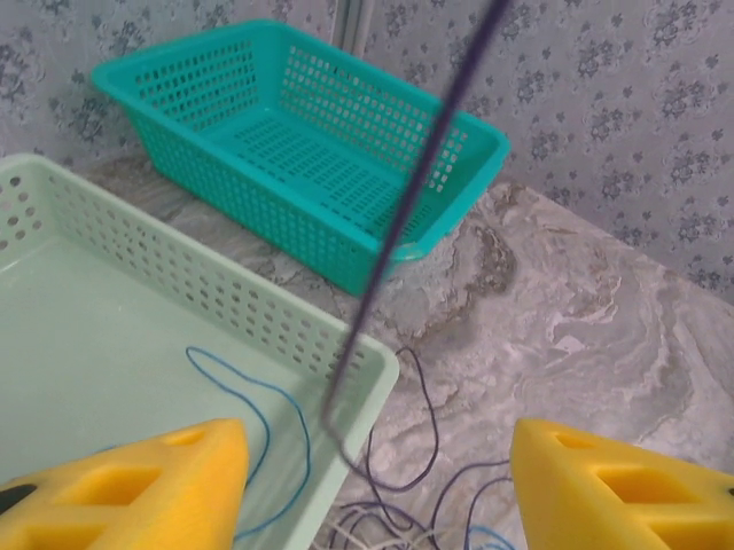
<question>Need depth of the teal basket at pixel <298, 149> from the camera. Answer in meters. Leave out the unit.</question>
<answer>0.565</answer>
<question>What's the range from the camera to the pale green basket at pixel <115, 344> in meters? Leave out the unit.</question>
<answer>0.345</answer>
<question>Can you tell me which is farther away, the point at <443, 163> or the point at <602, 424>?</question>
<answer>point at <443, 163></answer>
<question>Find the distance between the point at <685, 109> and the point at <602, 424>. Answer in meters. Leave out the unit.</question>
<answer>0.405</answer>
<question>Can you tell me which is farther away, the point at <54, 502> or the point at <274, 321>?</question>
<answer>point at <274, 321></answer>
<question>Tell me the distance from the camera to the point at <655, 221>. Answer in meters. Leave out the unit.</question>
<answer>0.629</answer>
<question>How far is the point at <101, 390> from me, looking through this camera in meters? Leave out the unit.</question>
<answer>0.320</answer>
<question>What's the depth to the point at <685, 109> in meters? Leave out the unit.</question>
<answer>0.542</answer>
